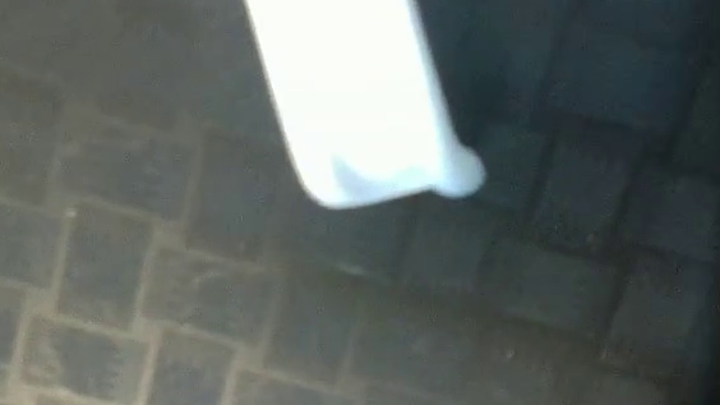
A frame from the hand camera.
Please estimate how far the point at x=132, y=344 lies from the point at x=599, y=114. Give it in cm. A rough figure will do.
About 5 cm, straight-line.
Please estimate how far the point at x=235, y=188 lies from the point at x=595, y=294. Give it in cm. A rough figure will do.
About 4 cm, straight-line.
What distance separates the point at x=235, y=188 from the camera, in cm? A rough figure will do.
About 11 cm.
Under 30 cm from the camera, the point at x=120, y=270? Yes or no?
yes
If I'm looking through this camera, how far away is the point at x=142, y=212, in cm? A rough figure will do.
12 cm or so.
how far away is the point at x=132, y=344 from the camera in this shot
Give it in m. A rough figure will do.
It's 0.12 m away.
